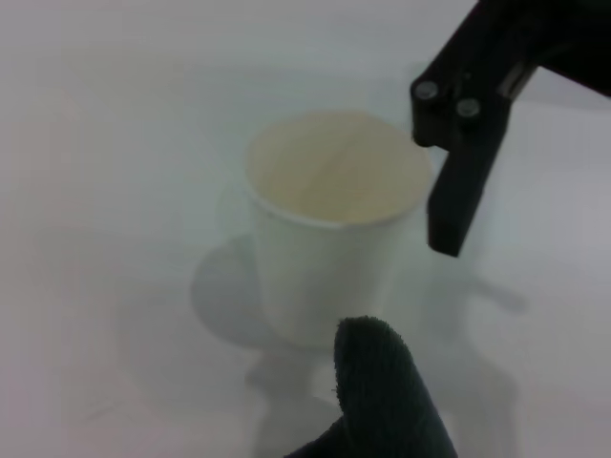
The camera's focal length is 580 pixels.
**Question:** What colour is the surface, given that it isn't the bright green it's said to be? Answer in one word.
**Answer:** White

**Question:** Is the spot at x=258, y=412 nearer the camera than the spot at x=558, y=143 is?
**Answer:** Yes

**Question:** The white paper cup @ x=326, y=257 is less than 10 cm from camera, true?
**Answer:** No

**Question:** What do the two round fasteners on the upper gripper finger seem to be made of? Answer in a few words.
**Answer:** Grey metal, it seems

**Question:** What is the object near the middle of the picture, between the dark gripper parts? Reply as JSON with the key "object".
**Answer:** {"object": "cup"}

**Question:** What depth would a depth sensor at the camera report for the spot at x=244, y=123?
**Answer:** The camera is separated from the spot at x=244, y=123 by 36.8 cm.

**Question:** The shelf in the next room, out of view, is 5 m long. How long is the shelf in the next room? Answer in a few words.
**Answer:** 5 m long

